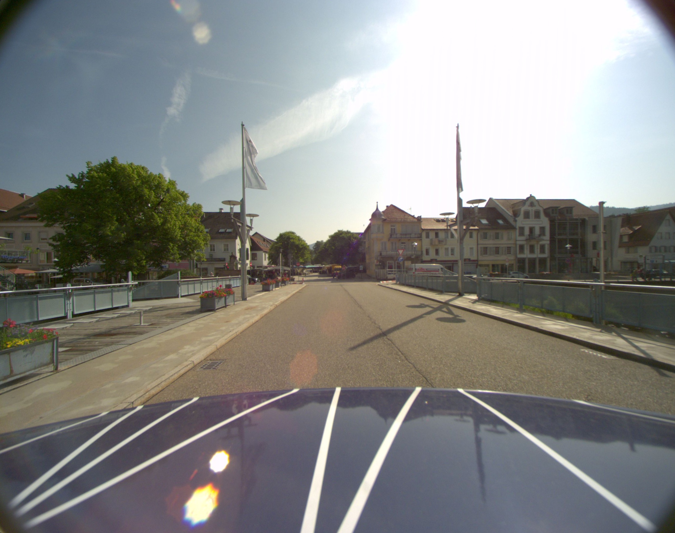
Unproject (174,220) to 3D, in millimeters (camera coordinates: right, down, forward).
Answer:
(-16322, -4885, 23594)

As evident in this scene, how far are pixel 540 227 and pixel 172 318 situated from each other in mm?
59310

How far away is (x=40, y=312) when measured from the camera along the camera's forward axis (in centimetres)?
674

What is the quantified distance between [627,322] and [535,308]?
239cm

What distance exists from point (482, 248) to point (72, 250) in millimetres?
55430

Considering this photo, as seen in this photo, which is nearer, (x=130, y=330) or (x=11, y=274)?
(x=130, y=330)

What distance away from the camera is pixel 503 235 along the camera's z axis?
45.2 m

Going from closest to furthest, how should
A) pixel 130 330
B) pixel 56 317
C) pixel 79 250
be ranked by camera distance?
pixel 130 330, pixel 56 317, pixel 79 250

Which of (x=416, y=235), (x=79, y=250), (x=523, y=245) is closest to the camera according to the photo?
(x=79, y=250)

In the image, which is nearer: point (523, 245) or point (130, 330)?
point (130, 330)

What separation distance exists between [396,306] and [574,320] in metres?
5.50

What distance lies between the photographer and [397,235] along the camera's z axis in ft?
139

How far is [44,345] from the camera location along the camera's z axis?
3.43 metres

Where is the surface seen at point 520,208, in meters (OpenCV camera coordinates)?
(35.05, -11.70, 45.68)

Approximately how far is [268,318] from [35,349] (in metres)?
5.29

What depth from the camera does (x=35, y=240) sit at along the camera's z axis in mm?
38010

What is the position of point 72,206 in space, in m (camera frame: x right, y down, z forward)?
(-23.46, -5.50, 20.83)

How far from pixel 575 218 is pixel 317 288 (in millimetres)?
56786

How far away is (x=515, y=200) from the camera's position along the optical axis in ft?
170

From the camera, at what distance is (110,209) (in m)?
20.7

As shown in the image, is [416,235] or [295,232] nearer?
[416,235]

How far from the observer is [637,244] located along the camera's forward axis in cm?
4877

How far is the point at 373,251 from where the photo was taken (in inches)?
1752
